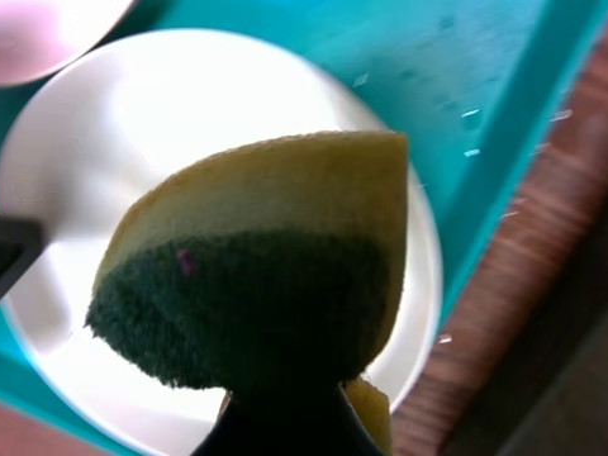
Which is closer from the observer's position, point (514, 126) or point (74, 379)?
point (514, 126)

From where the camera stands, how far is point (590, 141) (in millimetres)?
147

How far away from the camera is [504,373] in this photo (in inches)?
6.69

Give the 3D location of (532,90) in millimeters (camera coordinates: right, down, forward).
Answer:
(77, -46, 140)

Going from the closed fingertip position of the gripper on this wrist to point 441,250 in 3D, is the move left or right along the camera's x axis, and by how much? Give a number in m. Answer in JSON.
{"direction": "right", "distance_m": 0.057}

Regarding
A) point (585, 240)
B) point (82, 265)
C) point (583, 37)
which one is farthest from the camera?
point (82, 265)

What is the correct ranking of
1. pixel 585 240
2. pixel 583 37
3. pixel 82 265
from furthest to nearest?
pixel 82 265 > pixel 585 240 > pixel 583 37

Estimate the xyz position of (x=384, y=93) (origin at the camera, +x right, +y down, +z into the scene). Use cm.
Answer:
(3.0, -5.0, 15.3)

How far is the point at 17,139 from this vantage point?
15.7cm

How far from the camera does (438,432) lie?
18.9 cm

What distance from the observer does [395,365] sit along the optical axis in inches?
6.44

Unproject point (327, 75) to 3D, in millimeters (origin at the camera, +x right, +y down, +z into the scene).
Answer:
(9, -57, 154)

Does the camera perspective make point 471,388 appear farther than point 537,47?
Yes

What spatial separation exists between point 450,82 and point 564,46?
35mm

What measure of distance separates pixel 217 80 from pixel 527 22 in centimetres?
11.0

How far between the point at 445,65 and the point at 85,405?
0.22 meters

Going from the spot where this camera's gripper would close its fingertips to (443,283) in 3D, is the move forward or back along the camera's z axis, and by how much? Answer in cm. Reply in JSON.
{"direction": "forward", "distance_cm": 6.2}

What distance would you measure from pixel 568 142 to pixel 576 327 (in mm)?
64

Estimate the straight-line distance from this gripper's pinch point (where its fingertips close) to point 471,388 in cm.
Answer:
12.1

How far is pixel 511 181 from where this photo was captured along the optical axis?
14.1 centimetres

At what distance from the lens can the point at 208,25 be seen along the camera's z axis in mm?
155

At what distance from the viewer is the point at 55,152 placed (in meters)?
0.17

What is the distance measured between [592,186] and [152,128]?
0.553 ft

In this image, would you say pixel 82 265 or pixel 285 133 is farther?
pixel 82 265

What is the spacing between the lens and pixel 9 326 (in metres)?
0.21

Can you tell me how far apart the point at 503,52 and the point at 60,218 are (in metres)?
0.19

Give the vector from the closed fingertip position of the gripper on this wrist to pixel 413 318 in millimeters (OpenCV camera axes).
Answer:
(46, 0, 65)
